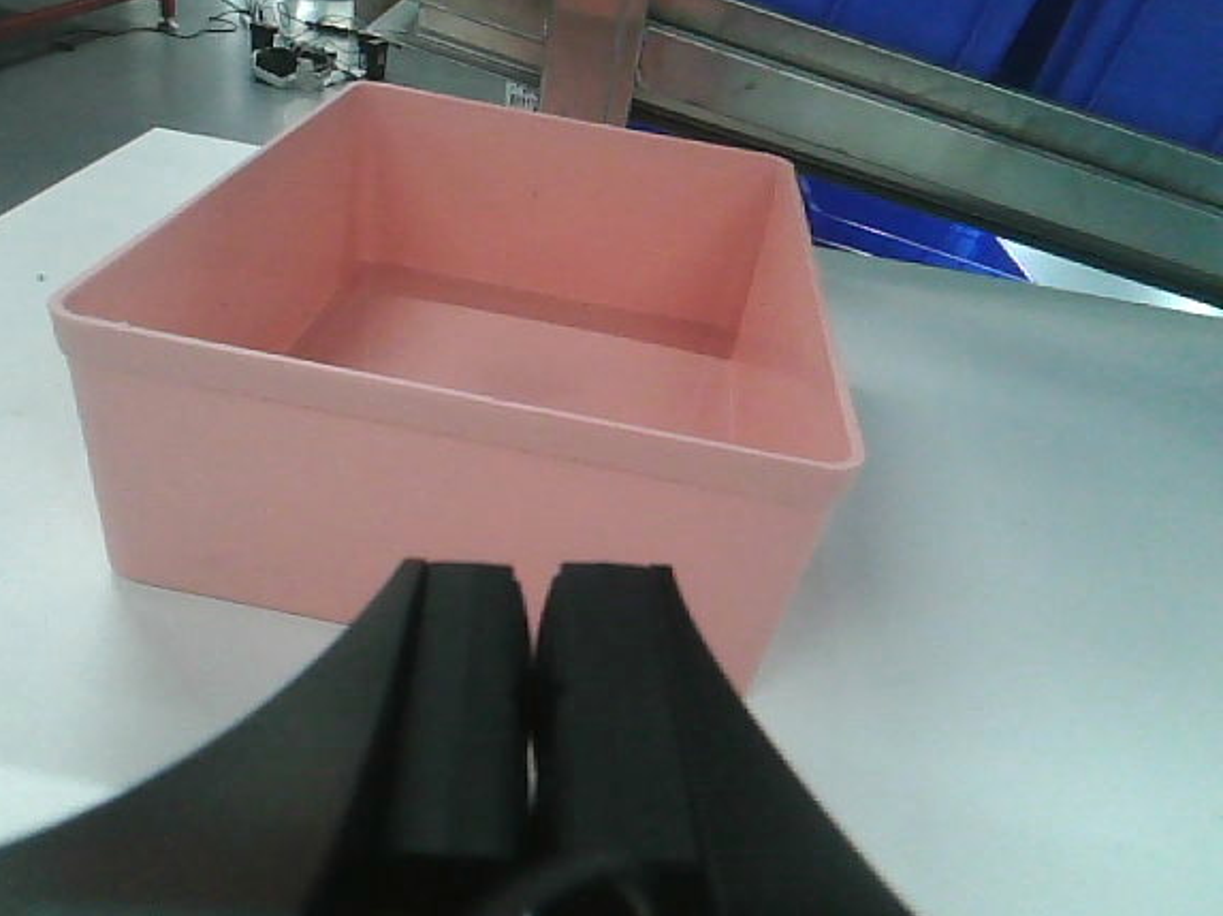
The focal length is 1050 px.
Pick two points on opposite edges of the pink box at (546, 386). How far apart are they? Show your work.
Physical span ≈ 23.0 cm
Opposite edges: (55, 297), (861, 444)
Span in the image = √((861 - 55)² + (444 - 297)²) = 819 px
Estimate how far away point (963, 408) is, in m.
0.57
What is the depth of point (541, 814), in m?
0.08
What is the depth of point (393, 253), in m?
0.59
